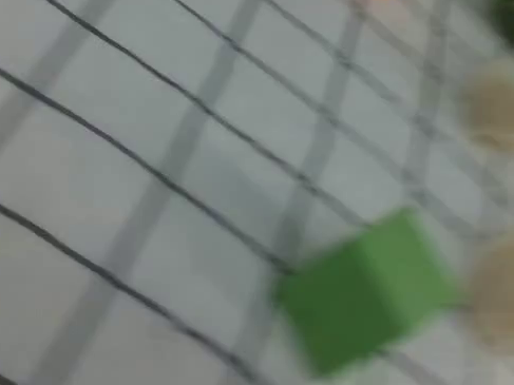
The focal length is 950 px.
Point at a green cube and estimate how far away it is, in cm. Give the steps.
Position in the image: (368, 290)
Endpoints: (295, 332), (435, 255)
Size in the image = sqrt((435 - 295)**2 + (332 - 255)**2) = 160 px
Physical size ~ 4.7 cm
Depth = focal length * physical size / size in the image = 950 * 4.7 / 160 = 27.9 cm
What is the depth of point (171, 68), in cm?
30.5
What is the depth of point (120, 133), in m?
0.273
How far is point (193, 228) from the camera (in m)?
0.272
